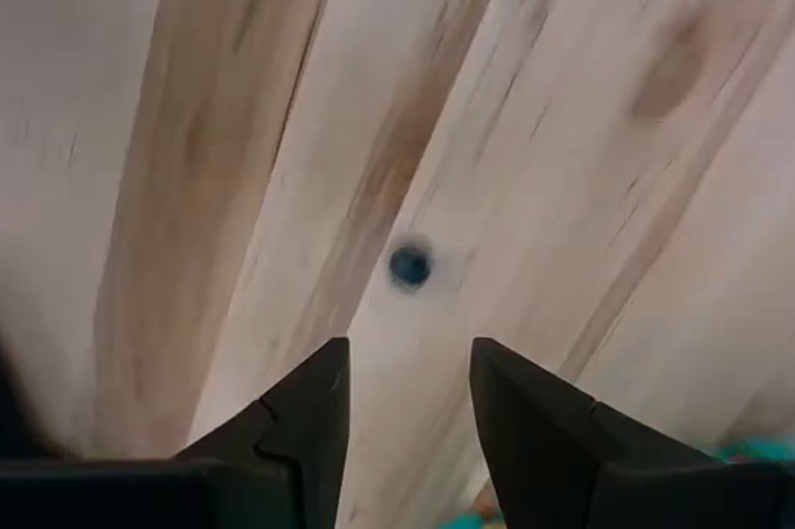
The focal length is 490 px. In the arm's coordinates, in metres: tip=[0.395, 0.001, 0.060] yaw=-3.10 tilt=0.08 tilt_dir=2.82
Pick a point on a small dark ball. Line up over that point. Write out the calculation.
Small dark ball: at (409, 265)
Where the gripper would land: (388, 258)
Error right in the image ≈ 0.008 m
Error up in the image ≈ -0.002 m
Image right, in the arm's axes = (cos(yaw), sin(yaw)) = (cos(-3.10), sin(-3.10)) = (-0.999, -0.042)
Image up, in the arm's axes = (-sin(yaw), cos(yaw)) = (0.042, -0.999)
Move = error right × image right + error up × image up = 0.008 × (-0.999, -0.042) + (-0.002) × (0.042, -0.999) = (-0.008, 0.002) m
Target = tip + move = (0.395, 0.001) + (-0.008, 0.002) = (0.387, 0.003) m
Distance to move = √((-0.008)² + 0.002²) = 0.008 m
Already lined up (within 0.02 m)? 0.008 < 0.02, so yes
